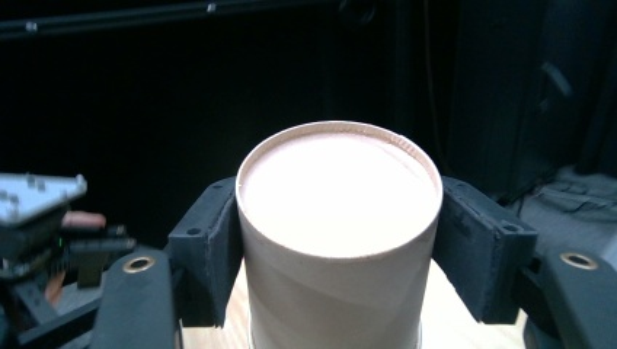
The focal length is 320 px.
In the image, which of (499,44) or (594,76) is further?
(594,76)

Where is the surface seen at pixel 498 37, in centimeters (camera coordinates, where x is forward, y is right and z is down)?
(121.3, 73.6, -53.0)

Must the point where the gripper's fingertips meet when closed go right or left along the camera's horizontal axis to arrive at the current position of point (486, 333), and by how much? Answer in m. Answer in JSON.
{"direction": "right", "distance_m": 0.200}

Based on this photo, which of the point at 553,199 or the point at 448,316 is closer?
the point at 448,316

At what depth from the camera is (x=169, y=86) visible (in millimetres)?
1078

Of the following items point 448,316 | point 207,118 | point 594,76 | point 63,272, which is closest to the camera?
point 63,272

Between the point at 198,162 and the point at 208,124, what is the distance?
0.15 m

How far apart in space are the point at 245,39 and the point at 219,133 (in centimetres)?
36.1

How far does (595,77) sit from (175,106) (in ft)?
6.39

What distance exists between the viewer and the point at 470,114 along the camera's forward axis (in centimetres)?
139.1

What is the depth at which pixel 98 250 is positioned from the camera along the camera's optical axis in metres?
0.26

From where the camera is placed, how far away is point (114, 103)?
3.301 ft

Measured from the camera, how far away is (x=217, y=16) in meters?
1.07

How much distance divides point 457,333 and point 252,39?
1.13 meters

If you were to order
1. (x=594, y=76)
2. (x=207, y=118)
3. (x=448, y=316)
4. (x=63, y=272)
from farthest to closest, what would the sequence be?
1. (x=594, y=76)
2. (x=207, y=118)
3. (x=448, y=316)
4. (x=63, y=272)

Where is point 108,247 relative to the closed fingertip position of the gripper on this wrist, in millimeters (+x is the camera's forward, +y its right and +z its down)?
(154, -178, 56)

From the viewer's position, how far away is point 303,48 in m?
1.30

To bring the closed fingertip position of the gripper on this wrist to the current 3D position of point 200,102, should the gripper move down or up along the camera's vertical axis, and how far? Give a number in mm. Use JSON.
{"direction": "up", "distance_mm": 269}

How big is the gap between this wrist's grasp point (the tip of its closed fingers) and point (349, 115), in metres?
1.49

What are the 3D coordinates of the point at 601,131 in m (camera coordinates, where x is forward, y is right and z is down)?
(1.640, 1.533, -0.223)

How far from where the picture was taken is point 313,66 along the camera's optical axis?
136.0 centimetres

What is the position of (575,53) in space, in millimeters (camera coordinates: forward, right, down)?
(1344, 1144, -519)

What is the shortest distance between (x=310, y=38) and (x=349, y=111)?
0.40 m

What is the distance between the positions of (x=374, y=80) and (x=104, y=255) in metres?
1.47

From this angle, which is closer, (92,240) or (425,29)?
(92,240)

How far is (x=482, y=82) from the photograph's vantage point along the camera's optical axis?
131.0 centimetres

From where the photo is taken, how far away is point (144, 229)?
1195 millimetres
